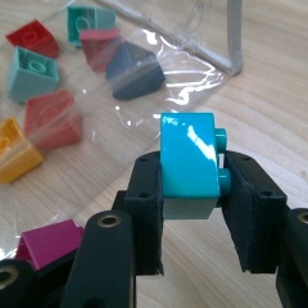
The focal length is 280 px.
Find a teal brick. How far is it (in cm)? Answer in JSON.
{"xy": [189, 162], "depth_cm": 9.6}
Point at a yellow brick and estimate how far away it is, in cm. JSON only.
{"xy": [4, 150], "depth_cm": 18.3}
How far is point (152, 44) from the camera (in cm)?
24.8
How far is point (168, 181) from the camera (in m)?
0.093
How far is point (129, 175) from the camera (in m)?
0.188
